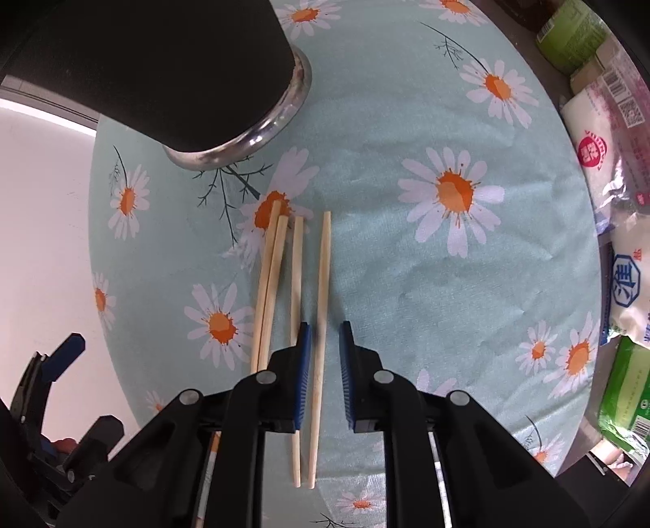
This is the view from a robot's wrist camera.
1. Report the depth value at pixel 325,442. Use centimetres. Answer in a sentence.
The distance from the camera to pixel 325,442 is 13.4 centimetres.
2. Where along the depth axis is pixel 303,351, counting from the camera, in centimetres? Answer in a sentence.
Pixel 303,351 is at a depth of 9.7 centimetres.
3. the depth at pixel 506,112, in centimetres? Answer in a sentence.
The distance between the lens and pixel 506,112 is 10.4 centimetres.
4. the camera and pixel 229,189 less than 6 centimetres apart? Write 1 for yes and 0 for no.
0
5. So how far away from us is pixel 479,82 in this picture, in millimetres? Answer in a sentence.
Measured from the camera, pixel 479,82 is 105 millimetres away.
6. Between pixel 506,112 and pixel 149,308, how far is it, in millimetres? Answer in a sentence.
The Euclidean distance from pixel 149,308 to pixel 506,112 measures 284 millimetres.
